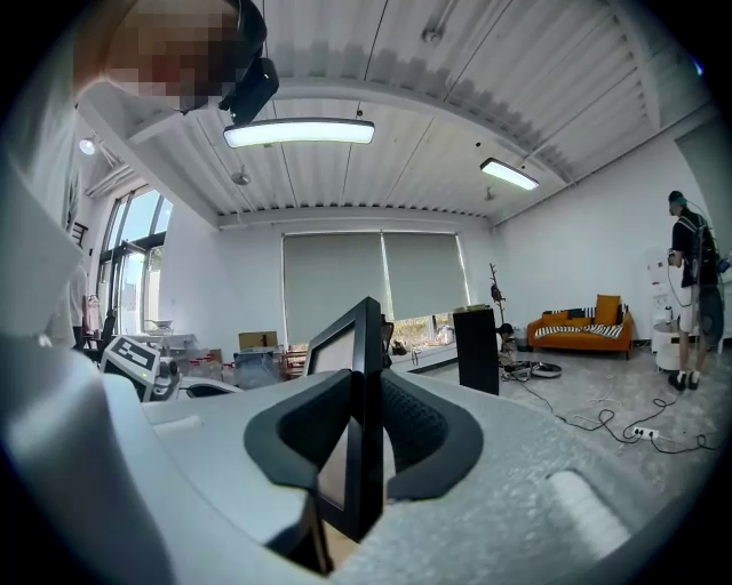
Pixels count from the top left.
Input: At what distance from the camera does point (228, 358) appear?
Output: 205 centimeters.
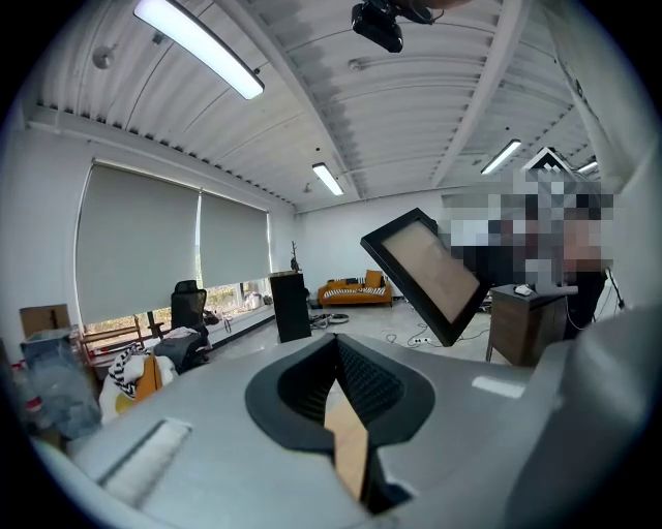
Input: At what distance from the camera does point (258, 252) appear?
Output: 315 centimeters.
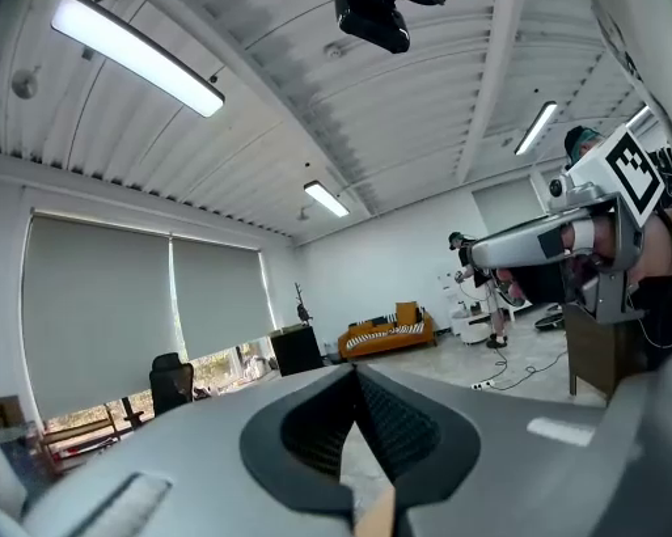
Input: At what distance from the camera does point (248, 286) appear?
Output: 318 centimeters.
